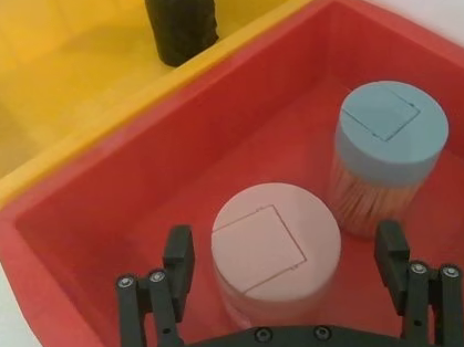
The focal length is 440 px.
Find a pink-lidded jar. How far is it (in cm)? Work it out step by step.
Position in the image: (275, 245)
Endpoints: (213, 258), (340, 249)
Size in pixels = √((340 − 213)² + (258 − 249)²) = 127 px
Real size ≈ 4.7 cm
Distance from the camera = focal length × real size ÷ size in pixels = 440 × 4.7 ÷ 127 = 16.3 cm
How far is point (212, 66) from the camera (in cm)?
24.7
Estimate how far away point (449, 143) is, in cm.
27.7
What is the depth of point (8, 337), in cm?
23.1
